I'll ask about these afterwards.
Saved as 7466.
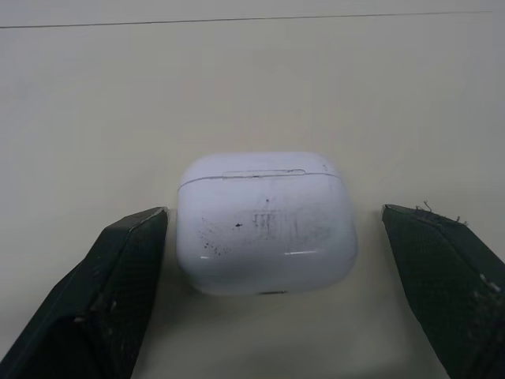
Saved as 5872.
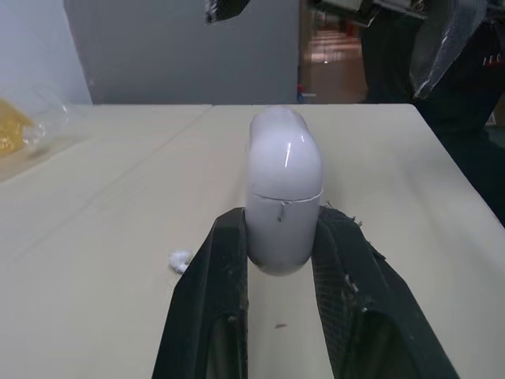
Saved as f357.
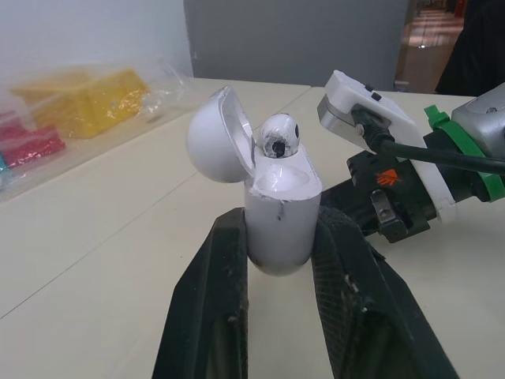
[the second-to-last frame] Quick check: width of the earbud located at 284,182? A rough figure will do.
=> 2 centimeters.
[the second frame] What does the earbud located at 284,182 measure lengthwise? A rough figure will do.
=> 5 centimeters.
